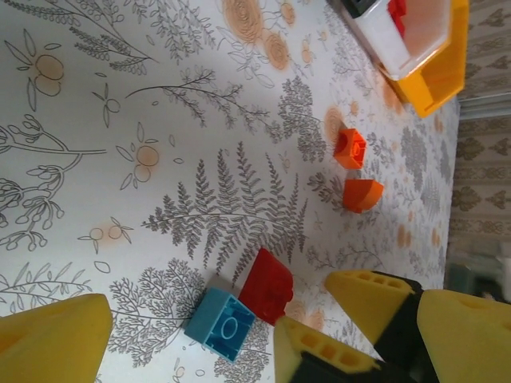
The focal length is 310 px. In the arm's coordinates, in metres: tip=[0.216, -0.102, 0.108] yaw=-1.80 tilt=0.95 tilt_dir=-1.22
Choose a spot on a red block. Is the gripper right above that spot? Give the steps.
Red block: at (267, 291)
Where the gripper would land: (118, 262)
Offset right in the picture ~ 0.095 m
Offset up in the picture ~ -0.034 m
Picture right, in the arm's axes = (cos(yaw), sin(yaw)) = (cos(-1.80), sin(-1.80)) = (-0.227, -0.974)
Picture up, in the arm's axes = (-sin(yaw), cos(yaw)) = (0.974, -0.227)
Move = offset right * picture right + offset up * picture up = 0.095 * (-0.227, -0.974) + (-0.034) * (0.974, -0.227) = (-0.055, -0.085) m
Goal = tip + move = (0.216, -0.102) + (-0.055, -0.085) = (0.161, -0.187) m
Length of the move = sqrt((-0.055)**2 + (-0.085)**2) = 0.101 m
Lined up (within 0.02 m)? 0.101 >= 0.02, so no
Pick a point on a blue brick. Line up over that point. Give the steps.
Blue brick: at (220, 323)
Where the gripper would land: (118, 262)
Offset right in the picture ~ 0.052 m
Offset up in the picture ~ -0.042 m
Picture right, in the arm's axes = (cos(yaw), sin(yaw)) = (cos(-1.80), sin(-1.80)) = (-0.227, -0.974)
Picture up, in the arm's axes = (-sin(yaw), cos(yaw)) = (0.974, -0.227)
Move = offset right * picture right + offset up * picture up = 0.052 * (-0.227, -0.974) + (-0.042) * (0.974, -0.227) = (-0.053, -0.041) m
Goal = tip + move = (0.216, -0.102) + (-0.053, -0.041) = (0.163, -0.143) m
Length of the move = sqrt((-0.053)**2 + (-0.041)**2) = 0.067 m
Lined up to begin with (within 0.02 m)? 0.067 >= 0.02, so no
